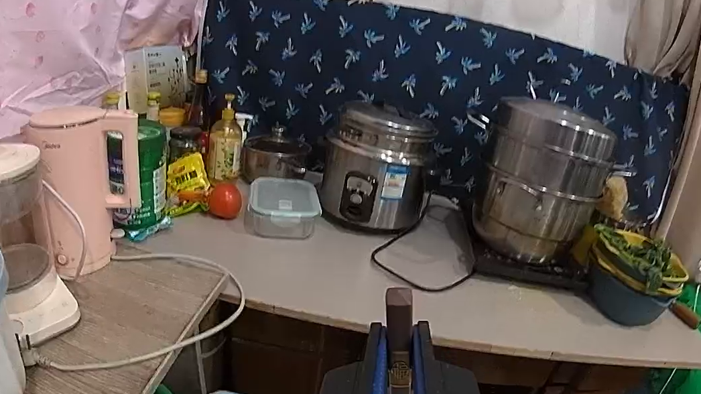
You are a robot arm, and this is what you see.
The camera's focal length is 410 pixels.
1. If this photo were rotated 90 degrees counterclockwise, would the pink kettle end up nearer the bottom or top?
bottom
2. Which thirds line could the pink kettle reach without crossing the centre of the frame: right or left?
left
